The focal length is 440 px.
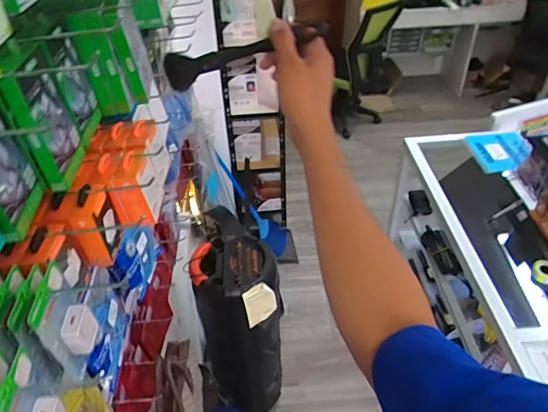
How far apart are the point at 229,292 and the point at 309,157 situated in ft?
2.929

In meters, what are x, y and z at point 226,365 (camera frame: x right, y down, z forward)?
(-0.167, 0.559, 1.543)

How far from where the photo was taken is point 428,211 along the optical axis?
1.570 meters

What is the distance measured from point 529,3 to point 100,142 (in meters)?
2.346

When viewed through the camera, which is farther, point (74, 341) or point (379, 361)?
point (74, 341)

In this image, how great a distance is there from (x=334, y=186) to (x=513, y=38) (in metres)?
2.557

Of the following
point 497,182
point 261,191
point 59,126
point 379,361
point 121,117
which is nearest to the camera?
point 379,361

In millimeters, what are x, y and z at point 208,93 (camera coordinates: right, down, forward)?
(-293, -503, 1973)

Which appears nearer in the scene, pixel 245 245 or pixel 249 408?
pixel 245 245

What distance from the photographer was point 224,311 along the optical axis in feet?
4.512

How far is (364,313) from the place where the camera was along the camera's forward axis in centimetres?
44.6

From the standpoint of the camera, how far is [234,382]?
1.600 metres

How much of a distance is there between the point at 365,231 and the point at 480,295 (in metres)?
0.778

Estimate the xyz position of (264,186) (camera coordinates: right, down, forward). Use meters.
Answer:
(-0.056, -0.115, 2.552)

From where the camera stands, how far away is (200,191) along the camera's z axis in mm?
1744

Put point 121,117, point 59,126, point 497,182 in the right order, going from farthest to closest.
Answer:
point 497,182 → point 121,117 → point 59,126

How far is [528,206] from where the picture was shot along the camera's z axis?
1.323 m

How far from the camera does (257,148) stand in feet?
7.561

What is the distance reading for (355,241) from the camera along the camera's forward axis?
466 millimetres

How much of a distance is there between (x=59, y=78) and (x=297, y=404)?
1.663 m

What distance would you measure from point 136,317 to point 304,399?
107.4cm

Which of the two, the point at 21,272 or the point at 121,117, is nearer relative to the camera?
the point at 21,272

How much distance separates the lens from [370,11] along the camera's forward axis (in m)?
2.355
